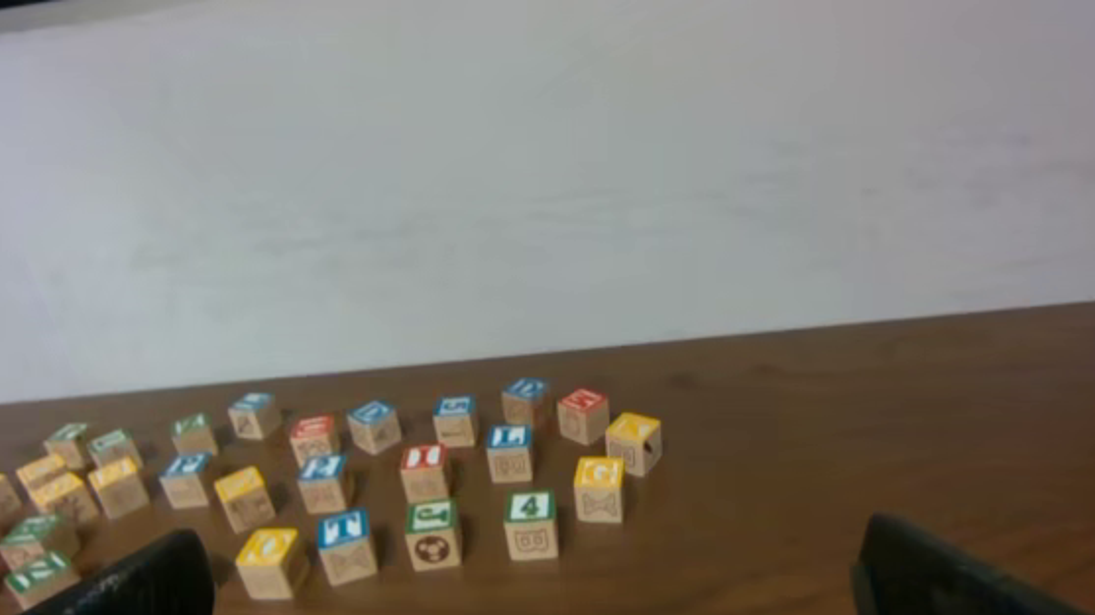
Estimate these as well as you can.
Q: Scanning the photo from top to bottom, do you reach the wooden cube seen at (633, 435) after the block seen at (272, 562)?
A: no
Q: To push the wooden cube seen at (633, 435) toward the block seen at (272, 562), which side of the wooden cube seen at (633, 435) does my hand go on, left or right, from the camera's view?
A: right
Q: Is the x-value of the block seen at (272, 562) larger than that of the wooden cube seen at (633, 435) in the image?
A: no
Q: If a level laser beam moves downward across the image from its top, which of the block seen at (272, 562) or the wooden cube seen at (633, 435) does it cross first?
A: the wooden cube
